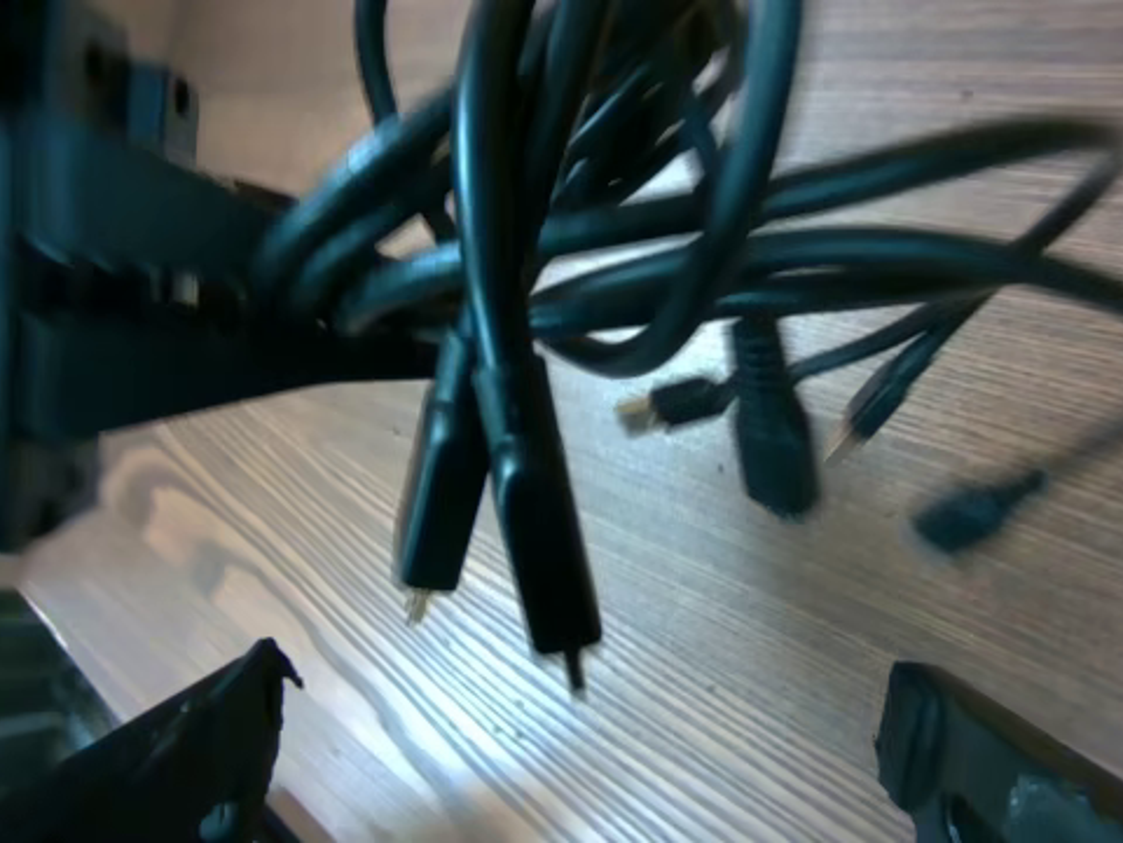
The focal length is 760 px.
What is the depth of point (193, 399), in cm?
12.7
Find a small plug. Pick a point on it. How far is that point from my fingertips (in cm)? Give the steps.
Where the fingertips would meet: pixel (589, 698), depth ≈ 9.5 cm
Small plug: pixel (960, 523), depth ≈ 28.3 cm
Forward = object depth - fingertip depth = 28.3 - 9.5 = 18.8 cm
Right of the fingertips ≈ 13.9 cm
Down from the fingertips ≈ 0.4 cm
Distance = √(forward² + right² + down²) = √(18.8² + 13.9² + 0.4²) = 23.4 cm
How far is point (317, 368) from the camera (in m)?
0.136
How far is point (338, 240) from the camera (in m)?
0.118
